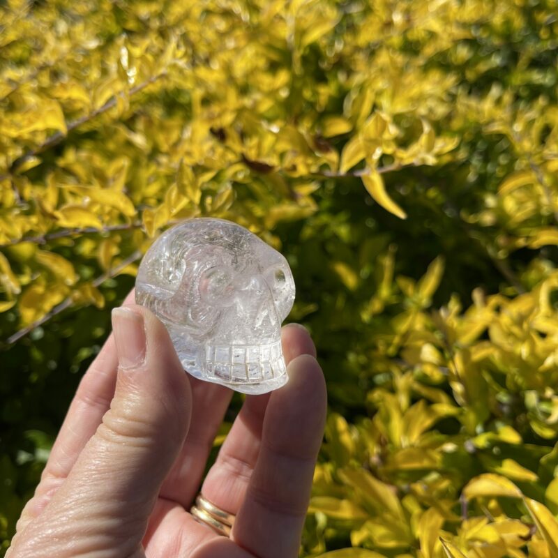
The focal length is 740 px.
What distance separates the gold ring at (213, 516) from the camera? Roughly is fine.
27 centimeters
